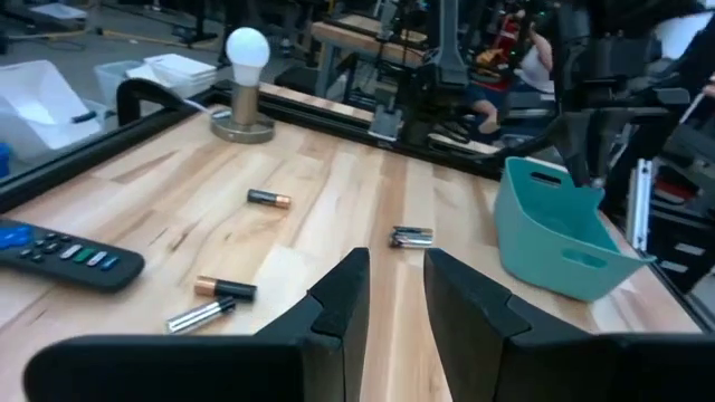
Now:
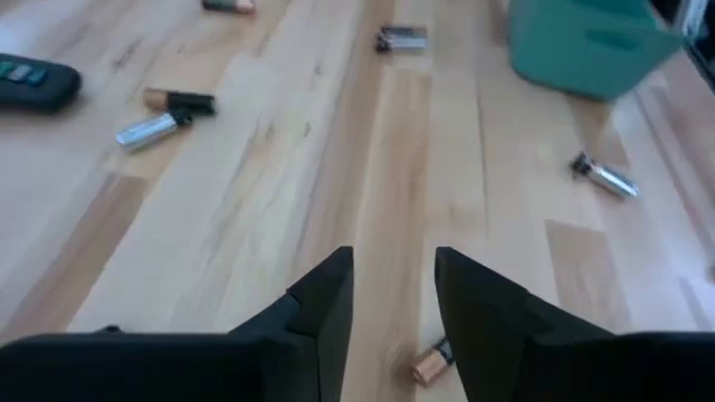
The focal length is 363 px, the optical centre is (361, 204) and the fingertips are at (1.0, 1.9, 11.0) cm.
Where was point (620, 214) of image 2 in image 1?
out of view
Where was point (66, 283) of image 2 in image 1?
out of view
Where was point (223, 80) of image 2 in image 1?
[262, 270]
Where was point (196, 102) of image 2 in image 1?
[239, 291]
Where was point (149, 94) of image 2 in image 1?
[199, 281]
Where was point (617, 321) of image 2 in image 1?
out of view
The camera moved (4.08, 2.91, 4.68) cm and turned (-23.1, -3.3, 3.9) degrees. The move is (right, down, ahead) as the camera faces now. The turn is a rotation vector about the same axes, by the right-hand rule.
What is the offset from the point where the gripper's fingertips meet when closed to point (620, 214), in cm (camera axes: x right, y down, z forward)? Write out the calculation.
Match in image 1: out of view, so can't triangulate
Depth ≈ 28.0 cm
Right of the camera ≈ 20.3 cm
Down from the camera ≈ 0.8 cm
Offset = (right, down, depth) - fingertips = (20.3, 0.8, 28.0) - (1.0, 1.9, 11.0) = (19.3, -1.1, 17.0) cm
If I closed now, would that point be between the fingertips? no
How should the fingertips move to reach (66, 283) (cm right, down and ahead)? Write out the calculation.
Match in image 1: out of view, so can't triangulate
Depth ≈ 19.3 cm
Right of the camera ≈ -15.9 cm
Down from the camera ≈ 4.2 cm
Offset = (right, down, depth) - fingertips = (-15.9, 4.2, 19.3) - (1.0, 1.9, 11.0) = (-16.9, 2.3, 8.3) cm
If I closed now, would that point be between the fingertips? no
